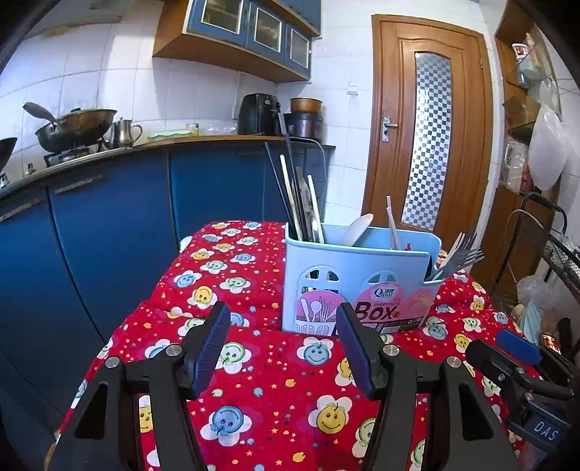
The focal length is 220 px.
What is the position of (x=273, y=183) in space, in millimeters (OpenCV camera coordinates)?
(-56, -316, 1054)

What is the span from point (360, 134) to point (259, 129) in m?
0.725

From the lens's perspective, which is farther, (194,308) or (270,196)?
(270,196)

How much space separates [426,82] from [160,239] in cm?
172.9

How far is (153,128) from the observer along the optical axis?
87.0cm

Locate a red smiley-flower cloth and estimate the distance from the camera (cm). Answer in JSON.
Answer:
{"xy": [275, 391], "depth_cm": 16.8}

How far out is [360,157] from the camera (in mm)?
1417

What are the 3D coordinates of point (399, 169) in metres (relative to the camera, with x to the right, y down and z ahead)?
(0.767, -0.530, 1.298)

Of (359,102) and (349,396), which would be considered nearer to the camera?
(349,396)

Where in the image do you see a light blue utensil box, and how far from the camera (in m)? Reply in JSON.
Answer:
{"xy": [359, 279], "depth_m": 0.202}

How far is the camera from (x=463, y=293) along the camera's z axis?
0.953ft

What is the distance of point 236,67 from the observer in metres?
1.058

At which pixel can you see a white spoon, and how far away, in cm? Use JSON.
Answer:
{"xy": [357, 229], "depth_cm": 22.3}

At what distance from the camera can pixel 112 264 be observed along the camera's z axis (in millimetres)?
499

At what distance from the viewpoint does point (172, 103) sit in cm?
89.5

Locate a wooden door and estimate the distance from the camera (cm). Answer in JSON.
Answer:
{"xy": [431, 123], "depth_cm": 105.1}

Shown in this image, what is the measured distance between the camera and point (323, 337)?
0.229 m

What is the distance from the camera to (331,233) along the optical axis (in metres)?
0.246

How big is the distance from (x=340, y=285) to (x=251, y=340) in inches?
4.30

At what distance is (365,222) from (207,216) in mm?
668

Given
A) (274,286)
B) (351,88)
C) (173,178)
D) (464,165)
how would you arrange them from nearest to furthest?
(274,286) → (173,178) → (464,165) → (351,88)
